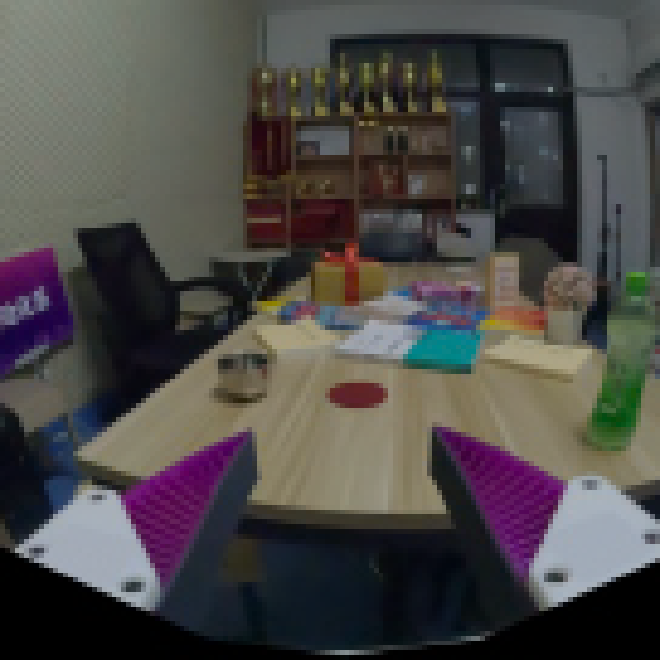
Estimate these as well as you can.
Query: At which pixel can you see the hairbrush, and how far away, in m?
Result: Hairbrush not found
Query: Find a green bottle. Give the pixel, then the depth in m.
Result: (623,361), 0.40 meters
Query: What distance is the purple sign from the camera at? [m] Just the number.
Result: 1.35
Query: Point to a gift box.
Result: (337,283)
